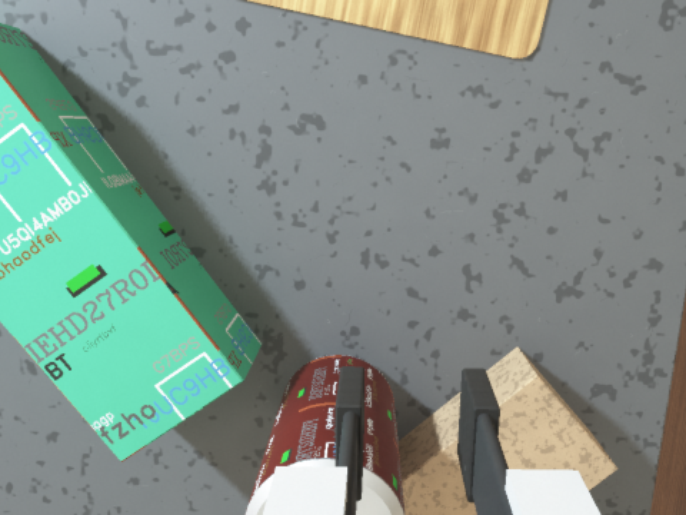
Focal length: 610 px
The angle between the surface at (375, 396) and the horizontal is 90 degrees.
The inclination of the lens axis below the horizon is 78 degrees.
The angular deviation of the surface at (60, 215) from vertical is 90 degrees.
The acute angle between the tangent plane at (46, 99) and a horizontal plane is 90 degrees.
